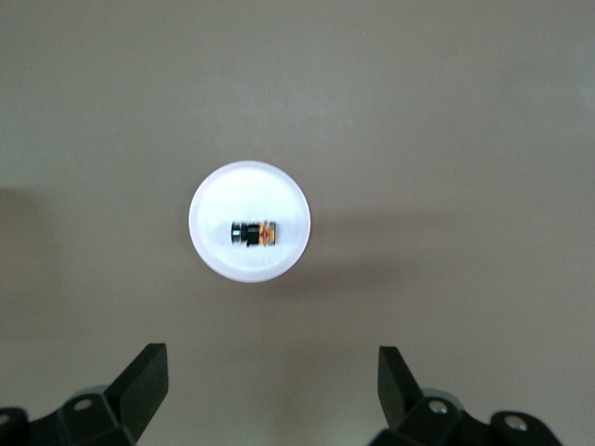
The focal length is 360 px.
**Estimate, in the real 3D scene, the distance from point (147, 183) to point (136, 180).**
1.8 cm

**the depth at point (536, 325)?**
Looks like 58.0 cm.

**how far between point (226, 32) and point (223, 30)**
0.5 cm or so.

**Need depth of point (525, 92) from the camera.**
Somewhere near 52.5 cm.

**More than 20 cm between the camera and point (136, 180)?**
Yes.

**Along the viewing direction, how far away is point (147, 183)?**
Approximately 55.5 cm.

